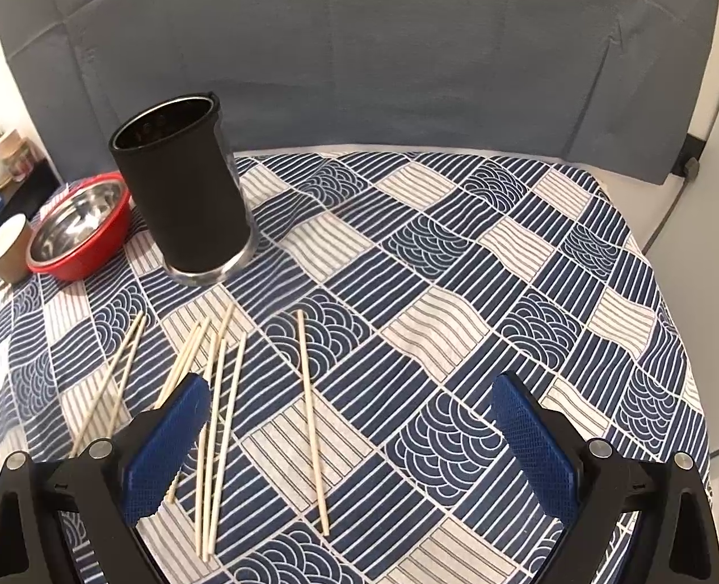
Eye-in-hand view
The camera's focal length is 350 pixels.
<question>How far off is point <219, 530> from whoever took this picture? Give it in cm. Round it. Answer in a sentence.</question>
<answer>From the lens, point <219, 530> is about 20 centimeters away.</answer>
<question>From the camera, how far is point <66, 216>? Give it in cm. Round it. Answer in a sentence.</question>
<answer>Along the camera's viewing axis, point <66, 216> is 36 centimeters out.</answer>
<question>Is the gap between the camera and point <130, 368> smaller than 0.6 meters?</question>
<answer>yes</answer>
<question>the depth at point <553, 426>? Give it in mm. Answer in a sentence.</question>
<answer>The depth of point <553, 426> is 78 millimeters.</answer>
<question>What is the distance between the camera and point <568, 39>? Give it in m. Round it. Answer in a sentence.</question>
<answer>The camera is separated from point <568, 39> by 0.30 meters.</answer>
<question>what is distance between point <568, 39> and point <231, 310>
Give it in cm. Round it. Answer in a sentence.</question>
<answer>The straight-line distance between point <568, 39> and point <231, 310> is 52 centimeters.</answer>
